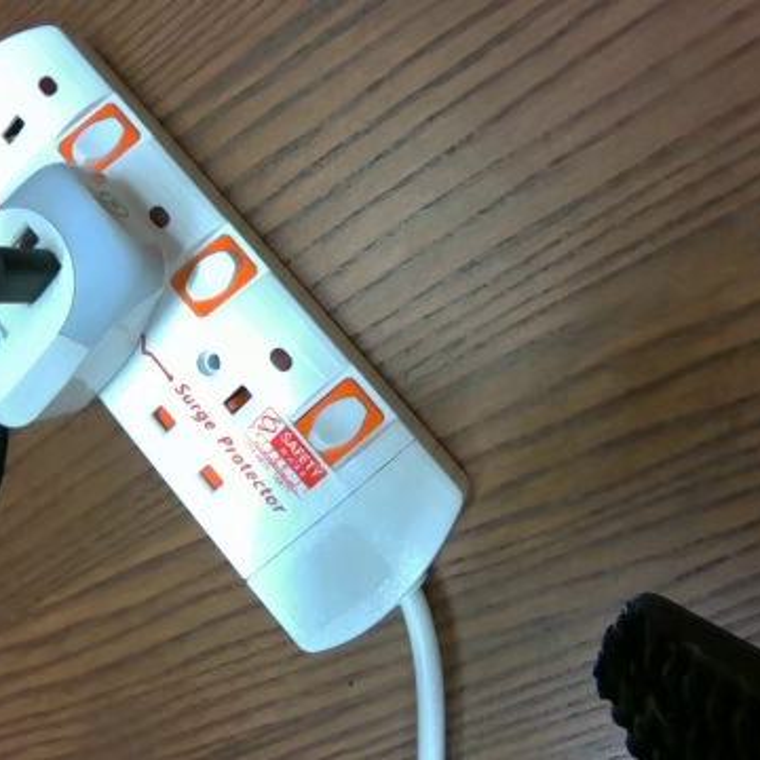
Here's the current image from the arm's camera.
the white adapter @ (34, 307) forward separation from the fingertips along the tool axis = 9.1cm.
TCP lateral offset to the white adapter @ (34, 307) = Left by 6.5cm.
